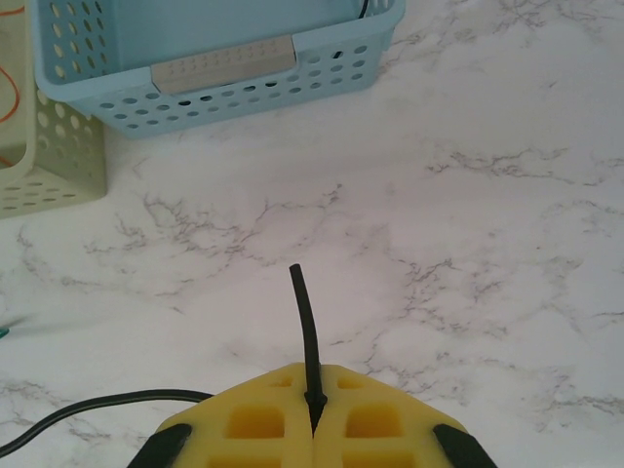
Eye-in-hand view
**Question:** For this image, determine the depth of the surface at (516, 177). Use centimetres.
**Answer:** 26.8 centimetres.

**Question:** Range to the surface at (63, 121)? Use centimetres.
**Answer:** Depth: 24.4 centimetres.

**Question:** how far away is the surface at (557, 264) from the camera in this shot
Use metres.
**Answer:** 0.256 metres or so.

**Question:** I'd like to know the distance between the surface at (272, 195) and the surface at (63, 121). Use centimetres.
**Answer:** My estimate is 14.2 centimetres.

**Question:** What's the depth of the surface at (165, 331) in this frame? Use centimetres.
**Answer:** Approximately 26.8 centimetres.

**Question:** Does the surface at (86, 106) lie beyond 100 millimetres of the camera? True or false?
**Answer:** true

